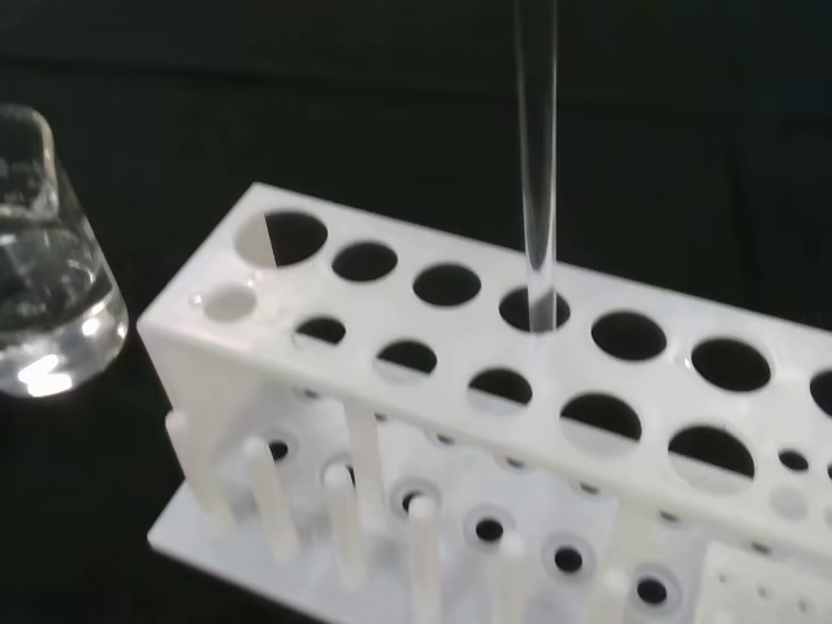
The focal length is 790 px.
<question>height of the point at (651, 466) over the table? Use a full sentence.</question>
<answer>The point at (651, 466) is 90 millimeters above the table.</answer>
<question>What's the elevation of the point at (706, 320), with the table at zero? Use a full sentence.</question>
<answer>Measured up from the table, the point at (706, 320) is at 89 millimeters.</answer>
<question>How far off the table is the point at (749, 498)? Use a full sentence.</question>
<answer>Relative to the table, the height of the point at (749, 498) is 89 millimeters.</answer>
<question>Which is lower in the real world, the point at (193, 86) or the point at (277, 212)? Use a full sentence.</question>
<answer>Of the point at (193, 86) and the point at (277, 212), the point at (193, 86) is lower.</answer>
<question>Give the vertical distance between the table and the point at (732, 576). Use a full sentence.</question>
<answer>Relative to the table, the height of the point at (732, 576) is 16 millimeters.</answer>
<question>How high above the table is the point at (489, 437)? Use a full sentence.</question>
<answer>Measured up from the table, the point at (489, 437) is at 90 millimeters.</answer>
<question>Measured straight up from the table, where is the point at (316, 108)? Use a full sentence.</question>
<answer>Relative to the table, the height of the point at (316, 108) is 0 millimeters.</answer>
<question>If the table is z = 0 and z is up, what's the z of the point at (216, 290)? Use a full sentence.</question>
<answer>Relative to the table, the height of the point at (216, 290) is 88 millimeters.</answer>
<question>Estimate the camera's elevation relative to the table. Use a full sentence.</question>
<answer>The lens's height over the table is 268 millimeters.</answer>
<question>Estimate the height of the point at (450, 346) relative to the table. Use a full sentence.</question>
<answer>Measured up from the table, the point at (450, 346) is at 89 millimeters.</answer>
